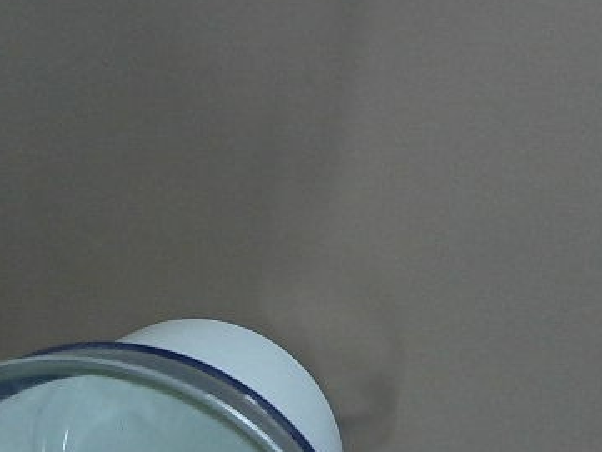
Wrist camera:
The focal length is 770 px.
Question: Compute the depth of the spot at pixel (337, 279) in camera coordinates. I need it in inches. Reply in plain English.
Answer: I'd say 10.5 inches.

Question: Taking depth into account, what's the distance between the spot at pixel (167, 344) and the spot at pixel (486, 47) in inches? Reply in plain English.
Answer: That's roughly 5.7 inches.

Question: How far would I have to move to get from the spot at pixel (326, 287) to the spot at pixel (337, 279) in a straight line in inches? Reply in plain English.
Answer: Just about 0.2 inches.

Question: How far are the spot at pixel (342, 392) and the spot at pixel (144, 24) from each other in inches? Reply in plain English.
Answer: It comes to 5.7 inches.

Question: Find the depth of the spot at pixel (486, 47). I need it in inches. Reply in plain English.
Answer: It's 10.3 inches away.

